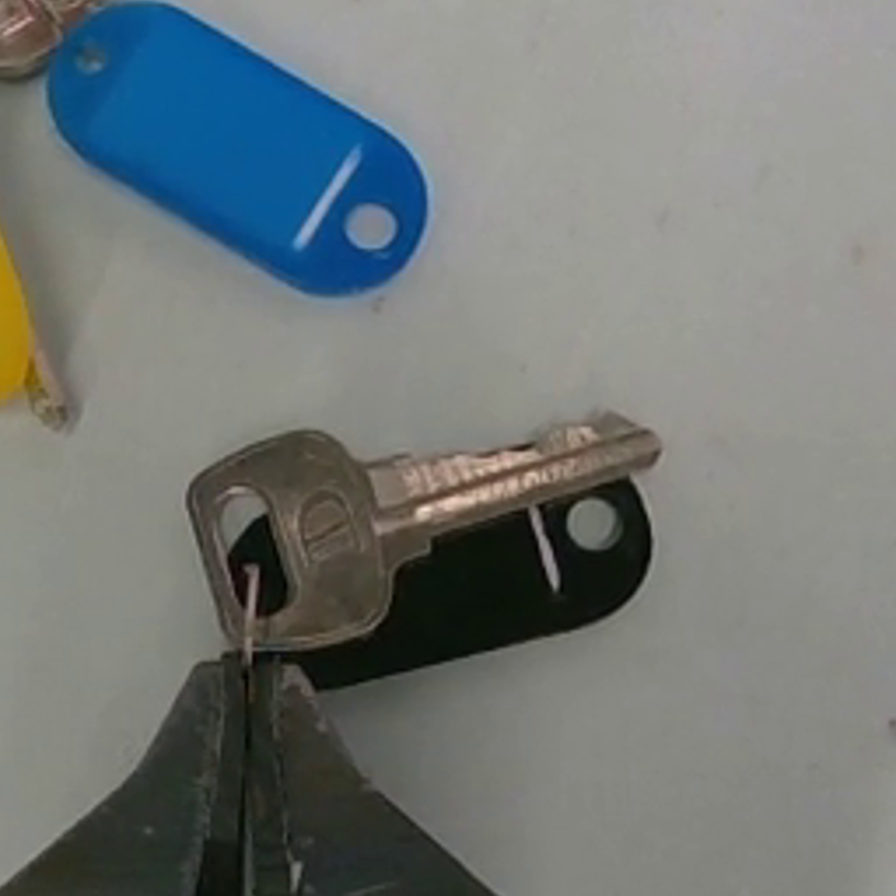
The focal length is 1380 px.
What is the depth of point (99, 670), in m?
0.161
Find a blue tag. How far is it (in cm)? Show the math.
Position in the image: (225, 138)
Edges: (68, 46), (410, 251)
Size in the image = √((410 − 68)² + (251 − 46)²) = 399 px
Real size ≈ 4.9 cm
Distance from the camera = focal length × real size ÷ size in the image = 1380 × 4.9 ÷ 399 = 16.9 cm
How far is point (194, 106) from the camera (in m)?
0.163
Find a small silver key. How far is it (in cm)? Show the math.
Position in the image: (351, 523)
Edges: (209, 569), (656, 441)
Size in the image = √((656 − 209)² + (569 − 441)²) = 465 px
Real size ≈ 5.4 cm
Distance from the camera = focal length × real size ÷ size in the image = 1380 × 5.4 ÷ 465 = 16.0 cm
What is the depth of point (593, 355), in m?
0.166
